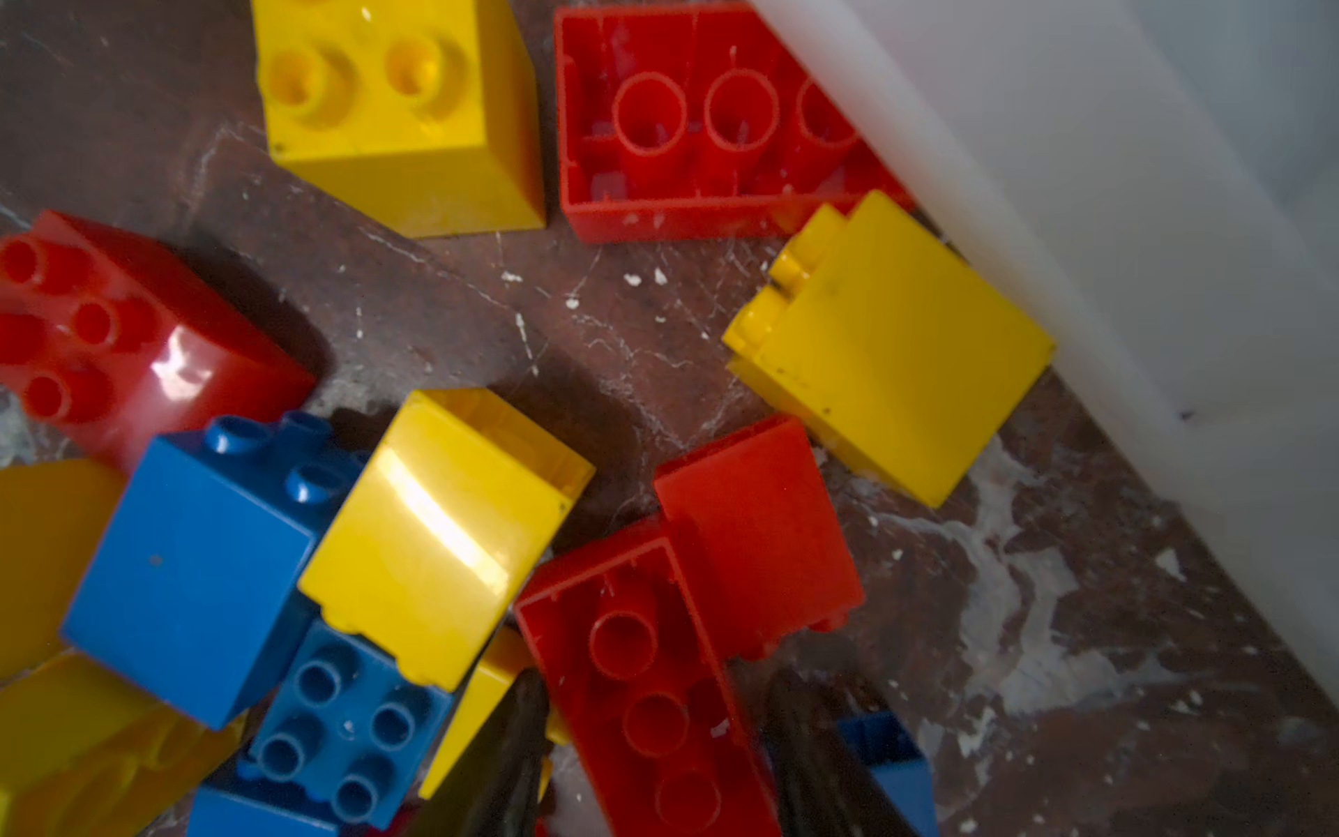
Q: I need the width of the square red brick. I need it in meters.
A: Best guess: 0.027 m.
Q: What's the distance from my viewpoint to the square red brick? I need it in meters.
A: Looks like 0.093 m.
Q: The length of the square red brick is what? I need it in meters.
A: I make the square red brick about 0.039 m.
